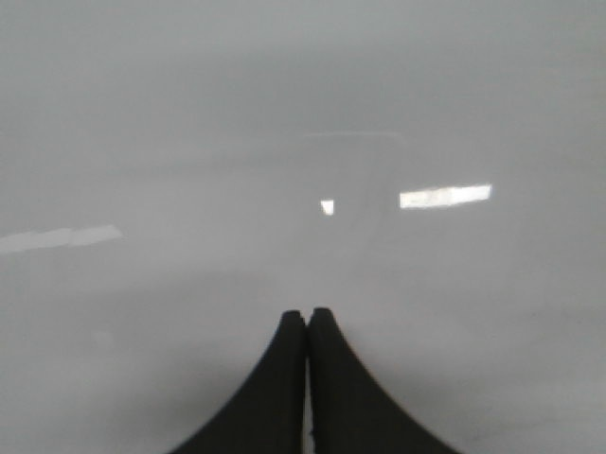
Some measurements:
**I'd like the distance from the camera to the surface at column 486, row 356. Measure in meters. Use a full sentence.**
In this image, the depth of the surface at column 486, row 356 is roughly 0.193 meters.

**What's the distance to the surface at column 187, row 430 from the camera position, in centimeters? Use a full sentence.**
Looking through the camera, the surface at column 187, row 430 is about 20.7 centimeters away.

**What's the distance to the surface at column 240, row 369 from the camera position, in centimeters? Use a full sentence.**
The distance between the lens and the surface at column 240, row 369 is 20.6 centimeters.

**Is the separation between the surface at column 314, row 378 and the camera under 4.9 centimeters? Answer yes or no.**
no

